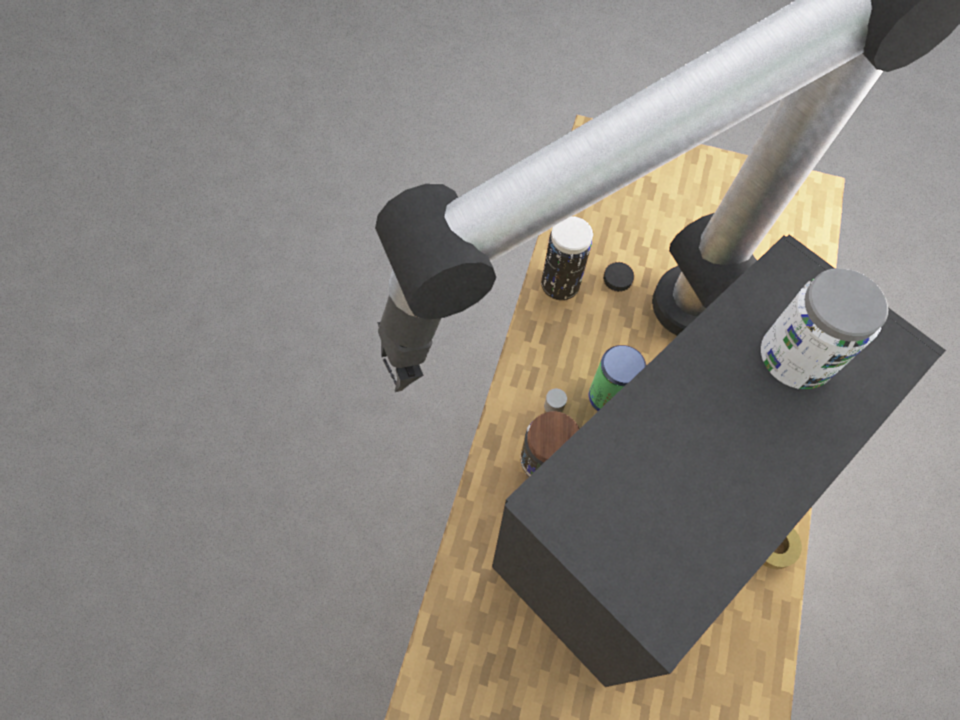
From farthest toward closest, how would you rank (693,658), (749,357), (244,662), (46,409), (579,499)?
1. (46,409)
2. (244,662)
3. (693,658)
4. (749,357)
5. (579,499)

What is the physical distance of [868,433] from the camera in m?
0.788

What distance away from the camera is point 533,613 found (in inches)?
40.39

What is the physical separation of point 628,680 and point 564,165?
1.884 feet

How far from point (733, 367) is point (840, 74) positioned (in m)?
0.322

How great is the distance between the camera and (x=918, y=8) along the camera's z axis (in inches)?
26.24

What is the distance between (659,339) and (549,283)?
0.203 metres

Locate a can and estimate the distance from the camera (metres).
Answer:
(614,373), 1.054 metres

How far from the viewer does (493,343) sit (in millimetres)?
1959

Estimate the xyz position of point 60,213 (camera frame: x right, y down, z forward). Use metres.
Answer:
(-1.193, -0.417, 2.107)

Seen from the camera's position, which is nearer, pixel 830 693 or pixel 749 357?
pixel 749 357

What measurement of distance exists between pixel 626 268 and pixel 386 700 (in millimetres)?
1041

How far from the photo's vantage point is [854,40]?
704mm

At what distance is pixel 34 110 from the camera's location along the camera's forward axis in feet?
7.448

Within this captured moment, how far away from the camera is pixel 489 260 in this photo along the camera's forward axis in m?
0.779

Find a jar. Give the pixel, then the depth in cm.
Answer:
(566, 258), 112.7 cm

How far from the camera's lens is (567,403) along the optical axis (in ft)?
3.819

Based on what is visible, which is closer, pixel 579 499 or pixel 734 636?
pixel 579 499

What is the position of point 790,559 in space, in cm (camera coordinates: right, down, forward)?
(43.9, 28.2, 104.8)
